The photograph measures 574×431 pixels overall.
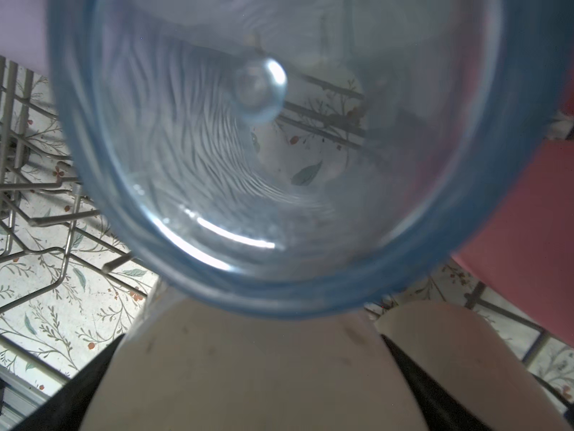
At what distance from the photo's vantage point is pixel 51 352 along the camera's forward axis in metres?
0.257

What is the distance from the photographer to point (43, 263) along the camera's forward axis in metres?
0.240

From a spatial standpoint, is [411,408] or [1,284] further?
[1,284]

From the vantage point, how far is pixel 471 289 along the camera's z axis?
209 millimetres

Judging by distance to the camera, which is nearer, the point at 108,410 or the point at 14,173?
the point at 108,410

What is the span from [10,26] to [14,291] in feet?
1.061

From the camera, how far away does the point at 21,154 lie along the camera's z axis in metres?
0.211

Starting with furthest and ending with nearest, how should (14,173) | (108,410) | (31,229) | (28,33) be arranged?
(31,229), (14,173), (28,33), (108,410)

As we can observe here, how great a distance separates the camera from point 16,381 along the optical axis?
0.884 feet

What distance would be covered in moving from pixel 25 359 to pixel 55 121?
27.9 centimetres

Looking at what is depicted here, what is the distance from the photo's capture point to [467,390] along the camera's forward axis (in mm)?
113

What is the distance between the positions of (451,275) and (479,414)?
0.120 meters

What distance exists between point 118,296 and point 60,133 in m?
0.170

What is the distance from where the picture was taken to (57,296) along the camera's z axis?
245 mm

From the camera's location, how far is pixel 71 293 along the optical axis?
9.57 inches

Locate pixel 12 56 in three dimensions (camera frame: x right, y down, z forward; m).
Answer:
(-0.118, -0.064, 0.087)

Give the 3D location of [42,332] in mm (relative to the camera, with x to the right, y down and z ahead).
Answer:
(-294, 132, 255)

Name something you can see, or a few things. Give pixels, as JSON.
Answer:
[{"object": "translucent blue cup", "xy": [257, 168]}]
